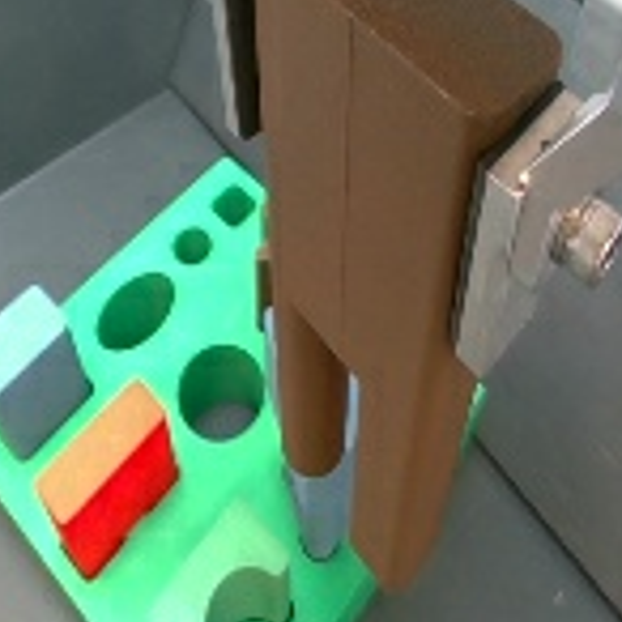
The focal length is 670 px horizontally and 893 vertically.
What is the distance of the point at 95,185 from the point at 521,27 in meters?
0.487

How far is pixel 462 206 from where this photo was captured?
0.372ft

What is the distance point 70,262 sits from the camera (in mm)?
512

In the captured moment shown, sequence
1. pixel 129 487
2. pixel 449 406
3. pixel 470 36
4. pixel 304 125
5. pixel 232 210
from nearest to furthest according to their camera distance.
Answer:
pixel 470 36 < pixel 304 125 < pixel 449 406 < pixel 129 487 < pixel 232 210

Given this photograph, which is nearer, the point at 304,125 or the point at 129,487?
the point at 304,125

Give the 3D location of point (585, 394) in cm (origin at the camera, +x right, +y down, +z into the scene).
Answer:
(17.1, 3.9, 40.4)

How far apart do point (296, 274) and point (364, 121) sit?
55mm

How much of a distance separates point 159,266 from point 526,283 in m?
0.362

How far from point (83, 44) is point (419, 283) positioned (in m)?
0.489

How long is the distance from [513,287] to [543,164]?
0.021 m

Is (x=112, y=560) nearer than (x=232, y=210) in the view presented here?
Yes

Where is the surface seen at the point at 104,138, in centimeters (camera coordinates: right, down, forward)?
(-17.5, -11.0, 57.5)

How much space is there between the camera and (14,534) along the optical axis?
41.1 cm

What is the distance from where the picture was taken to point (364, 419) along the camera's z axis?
17.8cm

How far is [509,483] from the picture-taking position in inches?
17.22

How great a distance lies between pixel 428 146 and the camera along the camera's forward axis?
11.2 centimetres

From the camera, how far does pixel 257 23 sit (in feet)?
0.454

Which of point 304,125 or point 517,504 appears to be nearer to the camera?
point 304,125

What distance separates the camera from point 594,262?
4.19 inches

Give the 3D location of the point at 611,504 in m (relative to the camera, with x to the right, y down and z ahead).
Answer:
(0.183, 0.089, 0.395)

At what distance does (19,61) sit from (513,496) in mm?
435

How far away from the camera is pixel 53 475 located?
0.320m

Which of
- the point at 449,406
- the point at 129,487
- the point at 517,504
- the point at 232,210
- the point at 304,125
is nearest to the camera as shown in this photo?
the point at 304,125
